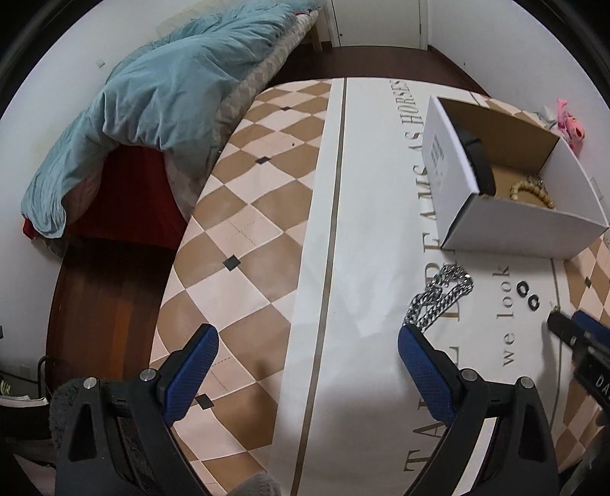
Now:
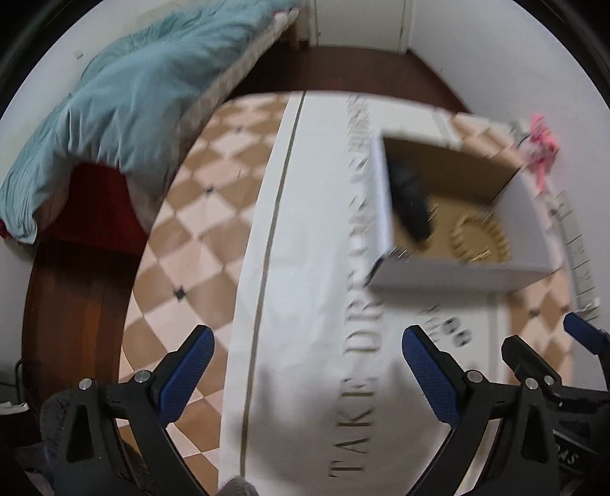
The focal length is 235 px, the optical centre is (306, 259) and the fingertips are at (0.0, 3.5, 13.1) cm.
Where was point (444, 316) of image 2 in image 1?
[514, 280]
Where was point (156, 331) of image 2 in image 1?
[200, 306]
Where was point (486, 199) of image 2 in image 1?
[533, 170]
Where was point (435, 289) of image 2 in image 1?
[505, 251]
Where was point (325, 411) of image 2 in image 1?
[405, 390]
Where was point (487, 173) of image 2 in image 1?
[536, 138]
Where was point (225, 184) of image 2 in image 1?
[279, 152]
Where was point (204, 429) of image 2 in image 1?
[253, 422]
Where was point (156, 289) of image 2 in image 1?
[202, 261]
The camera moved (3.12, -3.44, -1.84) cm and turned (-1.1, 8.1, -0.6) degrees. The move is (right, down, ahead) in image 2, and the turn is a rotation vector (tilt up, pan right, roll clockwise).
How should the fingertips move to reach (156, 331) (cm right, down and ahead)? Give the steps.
Same point in image 1: (200, 306)
Lens distortion: too large to triangulate
Estimated depth ≈ 18.7 cm
Right of the camera ≈ -14.6 cm
Down from the camera ≈ 7.0 cm
Offset = (right, down, depth) − fingertips = (-14.6, 7.0, 18.7) − (0.0, 3.5, 13.1) = (-14.6, 3.5, 5.6) cm
Is that point where the fingertips would close? no
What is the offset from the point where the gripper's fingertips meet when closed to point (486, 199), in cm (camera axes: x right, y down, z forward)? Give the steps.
Same point in image 1: (533, 170)
Lens distortion: too large to triangulate
Estimated depth ≈ 21.6 cm
Right of the camera ≈ 21.9 cm
Down from the camera ≈ -7.3 cm
Offset = (right, down, depth) − fingertips = (21.9, -7.3, 21.6) − (0.0, 3.5, 13.1) = (21.9, -10.8, 8.5) cm
Is that point where the fingertips would close? no
